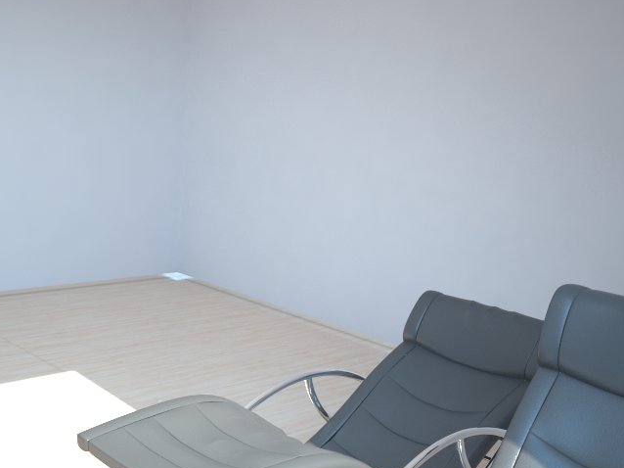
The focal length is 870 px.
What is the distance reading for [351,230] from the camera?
22.0 ft

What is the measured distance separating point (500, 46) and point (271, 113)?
219 centimetres

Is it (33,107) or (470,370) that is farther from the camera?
(33,107)

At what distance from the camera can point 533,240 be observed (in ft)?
18.5

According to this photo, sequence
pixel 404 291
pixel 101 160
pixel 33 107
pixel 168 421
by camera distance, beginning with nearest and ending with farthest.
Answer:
pixel 168 421 → pixel 404 291 → pixel 33 107 → pixel 101 160

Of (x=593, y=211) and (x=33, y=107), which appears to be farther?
(x=33, y=107)

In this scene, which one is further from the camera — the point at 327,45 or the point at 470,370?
the point at 327,45

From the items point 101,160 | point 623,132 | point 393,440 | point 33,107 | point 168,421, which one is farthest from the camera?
point 101,160

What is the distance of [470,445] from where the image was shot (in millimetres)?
3344

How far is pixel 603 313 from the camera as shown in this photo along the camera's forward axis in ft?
9.20

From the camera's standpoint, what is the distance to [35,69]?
6877 millimetres

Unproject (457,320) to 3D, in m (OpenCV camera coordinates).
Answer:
(0.65, 0.39, 3.89)

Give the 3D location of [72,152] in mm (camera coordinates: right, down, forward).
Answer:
(-2010, -686, 7242)

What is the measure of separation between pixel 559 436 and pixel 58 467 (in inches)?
94.1

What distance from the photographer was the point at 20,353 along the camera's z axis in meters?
5.59

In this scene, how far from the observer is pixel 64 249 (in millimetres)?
7333

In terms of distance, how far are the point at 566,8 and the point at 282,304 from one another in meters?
3.28

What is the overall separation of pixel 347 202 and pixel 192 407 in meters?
3.86

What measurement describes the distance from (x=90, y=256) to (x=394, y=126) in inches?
117

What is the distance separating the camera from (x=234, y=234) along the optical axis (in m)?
7.65

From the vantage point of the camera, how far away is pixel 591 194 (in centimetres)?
534

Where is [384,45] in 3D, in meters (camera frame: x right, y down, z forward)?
(0.53, -1.37, 6.37)

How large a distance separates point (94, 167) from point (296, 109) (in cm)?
184
